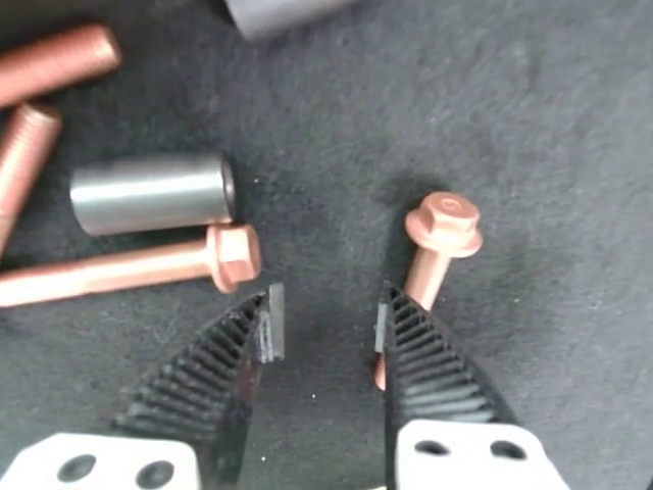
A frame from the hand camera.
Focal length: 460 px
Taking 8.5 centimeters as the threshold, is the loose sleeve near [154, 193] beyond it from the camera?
Yes.
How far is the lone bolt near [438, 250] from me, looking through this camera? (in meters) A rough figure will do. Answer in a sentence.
From the lens, the lone bolt near [438, 250] is about 0.12 meters away.
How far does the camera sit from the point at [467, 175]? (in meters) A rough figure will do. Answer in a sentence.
The range from the camera to the point at [467, 175] is 0.13 meters.
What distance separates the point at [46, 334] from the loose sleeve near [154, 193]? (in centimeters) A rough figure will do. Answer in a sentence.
A straight line from the point at [46, 334] to the loose sleeve near [154, 193] would be 7 centimeters long.
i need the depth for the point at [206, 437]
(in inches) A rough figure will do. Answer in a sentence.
The range from the camera to the point at [206, 437] is 3 inches.
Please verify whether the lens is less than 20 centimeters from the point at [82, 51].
Yes.
